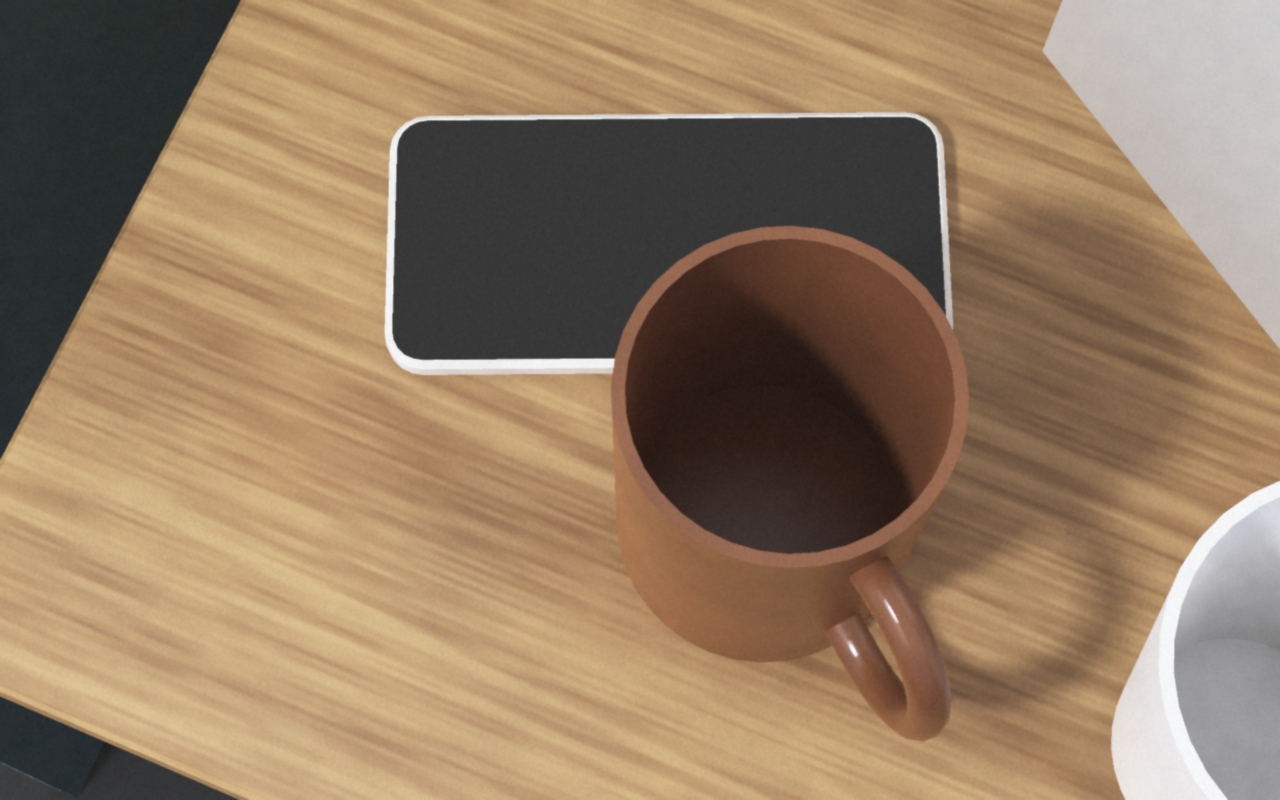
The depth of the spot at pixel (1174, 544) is 57.0 centimetres.
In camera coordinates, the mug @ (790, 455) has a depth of 57.3 centimetres.
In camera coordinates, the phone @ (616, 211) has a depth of 58.9 centimetres.
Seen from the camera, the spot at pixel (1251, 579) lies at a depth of 51.5 centimetres.
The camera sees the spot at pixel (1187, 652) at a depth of 55.8 centimetres.
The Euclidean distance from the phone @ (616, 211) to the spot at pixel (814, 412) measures 7.7 centimetres.
